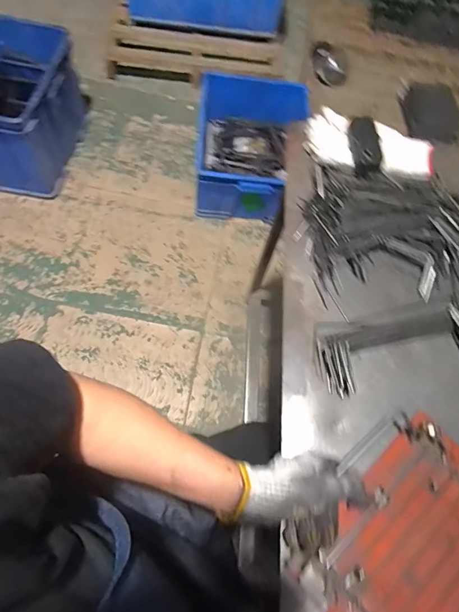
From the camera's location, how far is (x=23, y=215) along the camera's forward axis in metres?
1.343

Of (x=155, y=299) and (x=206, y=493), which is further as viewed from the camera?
(x=155, y=299)

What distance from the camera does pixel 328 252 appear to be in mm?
548

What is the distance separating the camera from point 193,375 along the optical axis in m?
1.206

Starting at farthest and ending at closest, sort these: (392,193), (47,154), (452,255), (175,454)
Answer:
(47,154) → (392,193) → (452,255) → (175,454)

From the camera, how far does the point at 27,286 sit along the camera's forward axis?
1265mm

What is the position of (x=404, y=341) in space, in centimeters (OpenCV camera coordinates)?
(24.2, 4.8, 52.6)

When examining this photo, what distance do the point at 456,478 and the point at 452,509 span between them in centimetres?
3.5

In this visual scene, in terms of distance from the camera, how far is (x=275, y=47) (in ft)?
5.881

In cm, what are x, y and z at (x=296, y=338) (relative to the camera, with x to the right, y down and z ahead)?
(9.3, 4.5, 52.9)

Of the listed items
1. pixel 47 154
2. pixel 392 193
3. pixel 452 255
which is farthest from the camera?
pixel 47 154

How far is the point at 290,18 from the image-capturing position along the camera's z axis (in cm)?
222.0

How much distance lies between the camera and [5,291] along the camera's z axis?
1.244 meters

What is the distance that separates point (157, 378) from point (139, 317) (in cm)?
21.7

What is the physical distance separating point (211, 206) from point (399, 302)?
987 millimetres

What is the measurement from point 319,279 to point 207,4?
5.785 feet

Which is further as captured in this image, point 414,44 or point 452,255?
point 414,44

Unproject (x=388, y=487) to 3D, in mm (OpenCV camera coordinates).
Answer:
(184, 210, 442)

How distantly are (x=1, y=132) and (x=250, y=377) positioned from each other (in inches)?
43.42

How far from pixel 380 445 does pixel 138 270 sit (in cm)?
104.6

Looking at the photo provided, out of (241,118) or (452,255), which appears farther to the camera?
(241,118)

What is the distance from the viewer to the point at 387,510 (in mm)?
431

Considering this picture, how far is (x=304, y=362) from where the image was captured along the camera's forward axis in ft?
1.685
